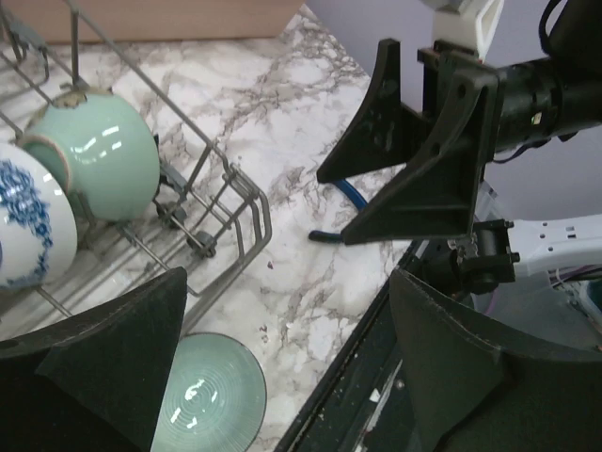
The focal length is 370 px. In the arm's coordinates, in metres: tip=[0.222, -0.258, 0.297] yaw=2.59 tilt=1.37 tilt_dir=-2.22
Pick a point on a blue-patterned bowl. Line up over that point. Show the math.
Blue-patterned bowl: pixel (39, 233)
Going straight down, the gripper lands at: (166, 362)
Error right in the picture ≈ -0.117 m
Error up in the picture ≈ 0.063 m
Picture right, in the arm's axes = (cos(yaw), sin(yaw)) = (cos(2.59), sin(2.59)) = (-0.852, 0.524)
Picture up, in the arm's axes = (-sin(yaw), cos(yaw)) = (-0.524, -0.852)
Move = error right · picture right + error up · picture up = -0.117 · (-0.852, 0.524) + 0.063 · (-0.524, -0.852) = (0.067, -0.115) m
Target = tip + move = (0.222, -0.258) + (0.067, -0.115) = (0.289, -0.373) m
Length of the move = √(0.067² + (-0.115)²) = 0.133 m
Lined up before moving (within 0.02 m)? 0.133 ≥ 0.02, so no
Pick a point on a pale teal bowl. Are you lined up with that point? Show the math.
Pale teal bowl: pixel (90, 138)
Going straight down, the gripper lands at: (166, 362)
Error right in the picture ≈ -0.103 m
Error up in the picture ≈ 0.139 m
Picture right, in the arm's axes = (cos(yaw), sin(yaw)) = (cos(2.59), sin(2.59)) = (-0.852, 0.524)
Picture up, in the arm's axes = (-sin(yaw), cos(yaw)) = (-0.524, -0.852)
Move = error right · picture right + error up · picture up = -0.103 · (-0.852, 0.524) + 0.139 · (-0.524, -0.852) = (0.015, -0.172) m
Target = tip + move = (0.222, -0.258) + (0.015, -0.172) = (0.237, -0.430) m
Length of the move = √(0.015² + (-0.172)²) = 0.173 m
Lined up (within 0.02 m)? 0.173 ≥ 0.02, so no
